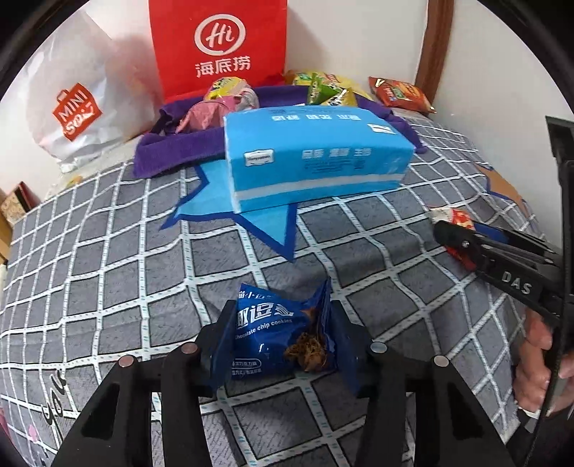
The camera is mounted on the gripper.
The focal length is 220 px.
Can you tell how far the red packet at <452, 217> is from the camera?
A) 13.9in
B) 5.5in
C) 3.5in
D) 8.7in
B)
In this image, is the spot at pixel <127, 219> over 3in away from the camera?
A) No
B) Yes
B)
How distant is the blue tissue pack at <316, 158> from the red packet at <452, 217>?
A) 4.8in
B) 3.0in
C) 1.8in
A)
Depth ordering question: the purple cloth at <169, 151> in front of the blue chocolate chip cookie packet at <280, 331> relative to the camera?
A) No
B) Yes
A)
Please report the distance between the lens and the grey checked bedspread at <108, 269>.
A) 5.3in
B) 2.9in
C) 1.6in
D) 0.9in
A)
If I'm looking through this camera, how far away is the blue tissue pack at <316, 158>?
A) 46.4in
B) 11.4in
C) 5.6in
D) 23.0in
C)
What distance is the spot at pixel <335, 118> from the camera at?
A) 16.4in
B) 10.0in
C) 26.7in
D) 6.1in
D)
